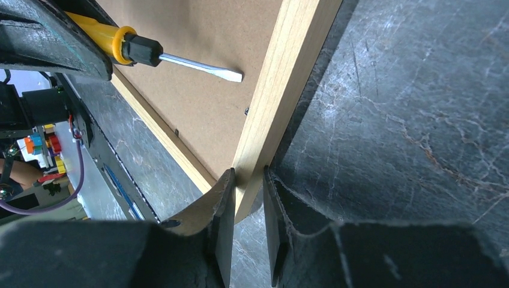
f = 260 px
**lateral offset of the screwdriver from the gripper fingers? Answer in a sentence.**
It comes to 6.1 cm to the left.

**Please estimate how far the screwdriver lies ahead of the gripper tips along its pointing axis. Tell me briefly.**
4.1 cm along the approach axis.

